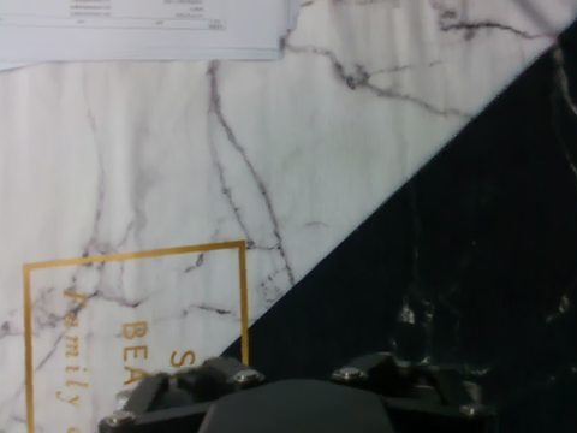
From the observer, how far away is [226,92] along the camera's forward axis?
427mm

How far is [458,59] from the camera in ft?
1.371

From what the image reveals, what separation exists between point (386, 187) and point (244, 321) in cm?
15.3

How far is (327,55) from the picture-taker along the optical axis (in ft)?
1.388

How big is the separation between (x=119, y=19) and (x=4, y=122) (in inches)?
4.74

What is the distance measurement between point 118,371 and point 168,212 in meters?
0.129

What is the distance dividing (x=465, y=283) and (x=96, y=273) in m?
0.288

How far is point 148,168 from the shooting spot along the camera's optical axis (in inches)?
16.92

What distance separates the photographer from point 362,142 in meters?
0.422

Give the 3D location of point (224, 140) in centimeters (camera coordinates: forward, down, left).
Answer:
(42.7, -6.0, 5.0)

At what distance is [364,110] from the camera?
1.384 ft

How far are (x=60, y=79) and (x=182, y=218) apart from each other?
143 millimetres

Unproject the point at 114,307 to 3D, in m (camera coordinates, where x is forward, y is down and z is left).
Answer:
(0.431, 0.071, 0.135)

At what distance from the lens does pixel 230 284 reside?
42.7 cm

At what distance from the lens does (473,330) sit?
1.372 feet

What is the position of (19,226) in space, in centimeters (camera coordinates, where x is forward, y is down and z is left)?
(43.4, 0.8, 20.9)

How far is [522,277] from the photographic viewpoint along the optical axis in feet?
1.364

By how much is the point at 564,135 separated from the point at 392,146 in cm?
13.2
